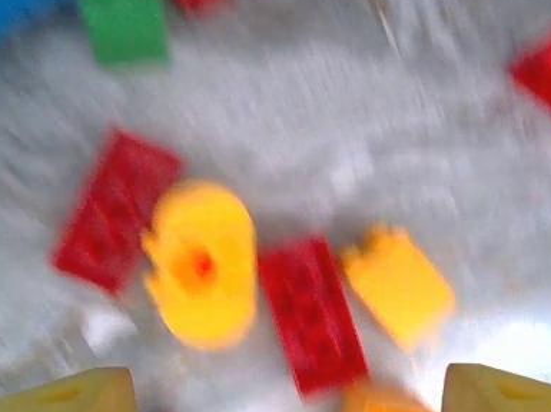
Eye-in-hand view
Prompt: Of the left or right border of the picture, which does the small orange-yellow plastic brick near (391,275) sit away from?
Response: left

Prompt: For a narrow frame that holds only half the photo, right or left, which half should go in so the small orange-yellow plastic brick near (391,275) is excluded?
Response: left

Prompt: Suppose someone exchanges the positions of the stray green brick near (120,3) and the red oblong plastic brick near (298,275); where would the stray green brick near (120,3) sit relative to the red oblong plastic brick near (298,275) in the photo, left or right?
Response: right

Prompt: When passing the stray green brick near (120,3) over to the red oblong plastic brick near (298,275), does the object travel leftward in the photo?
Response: no

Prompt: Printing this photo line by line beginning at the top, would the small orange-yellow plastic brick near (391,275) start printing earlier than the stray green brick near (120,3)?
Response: no

